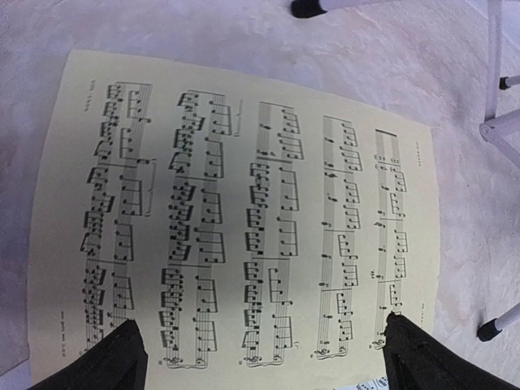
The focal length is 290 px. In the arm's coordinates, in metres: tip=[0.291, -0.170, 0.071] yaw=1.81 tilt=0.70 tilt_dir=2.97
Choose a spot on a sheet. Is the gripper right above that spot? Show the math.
Sheet: pixel (249, 215)
Spot straight below the gripper: (227, 304)
Gap right in the image ≈ 0.014 m
Gap up in the image ≈ 0.051 m
Image right, in the arm's axes = (cos(yaw), sin(yaw)) = (cos(1.81), sin(1.81)) = (-0.237, 0.972)
Image up, in the arm's axes = (-sin(yaw), cos(yaw)) = (-0.972, -0.237)
Move = gap right × image right + gap up × image up = 0.014 × (-0.237, 0.972) + 0.051 × (-0.972, -0.237) = (-0.053, 0.002) m
Target = tip + move = (0.291, -0.170) + (-0.053, 0.002) = (0.238, -0.168) m
Distance to move = √((-0.053)² + 0.002²) = 0.053 m
Lined up (within 0.02 m)? 0.053 ≥ 0.02, so no
